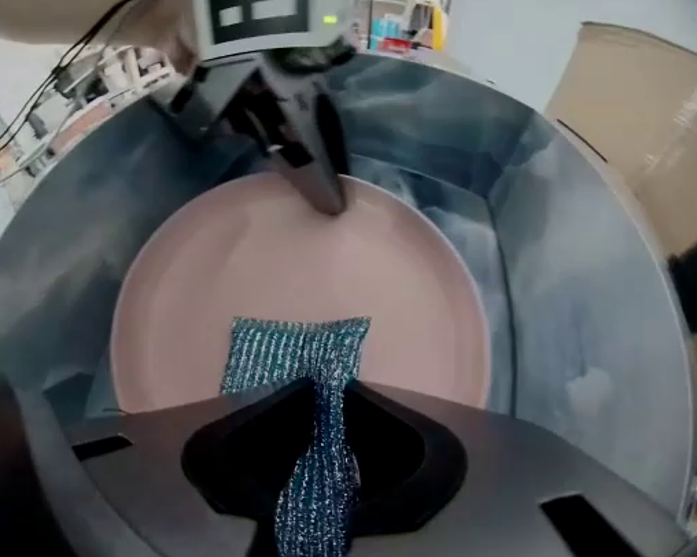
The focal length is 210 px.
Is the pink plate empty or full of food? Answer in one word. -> Empty
How much distance lies between the spot at pixel (x=393, y=292) and the scrubber @ (x=298, y=356), point to point (cm)? No need to be exact. -> Approx. 8 centimetres
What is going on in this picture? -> A gripper holds a sparkly blue-green scrubbing pad over a pink plate in a grey basin, while another gripper reaches to the plate's far edge.
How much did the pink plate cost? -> Can't tell from the photo.
